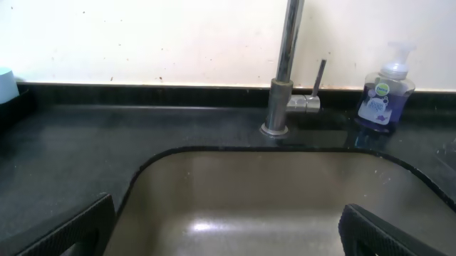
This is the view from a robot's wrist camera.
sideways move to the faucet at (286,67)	Right 8.7 cm
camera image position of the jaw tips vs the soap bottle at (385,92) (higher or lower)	Lower
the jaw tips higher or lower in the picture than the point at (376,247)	Higher
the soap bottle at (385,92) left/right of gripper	Right
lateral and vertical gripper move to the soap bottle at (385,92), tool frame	Right 27.5 cm, down 6.0 cm
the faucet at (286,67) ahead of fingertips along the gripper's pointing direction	30.4 cm
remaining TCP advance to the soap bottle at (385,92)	33.0 cm
